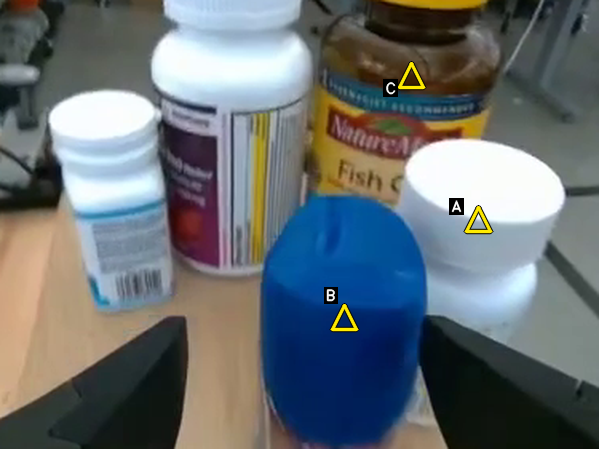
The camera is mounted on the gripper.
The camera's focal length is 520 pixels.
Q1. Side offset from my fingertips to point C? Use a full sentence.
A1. Seen from the wrist camera, point C is offset from the fingertips by 1.8 inches to the right.

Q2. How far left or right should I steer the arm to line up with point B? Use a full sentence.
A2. Laterally, point B lies away from the gripper tips by 0.3 inches to the right.

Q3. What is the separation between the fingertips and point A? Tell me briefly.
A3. Point A sits 2.4 inches from the gripper's fingertips.

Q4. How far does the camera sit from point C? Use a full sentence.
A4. The distance between the lens and point C is 7.4 inches.

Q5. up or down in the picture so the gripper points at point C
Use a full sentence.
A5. To point straight at point C, the robot's hand shifts in its camera picture up.

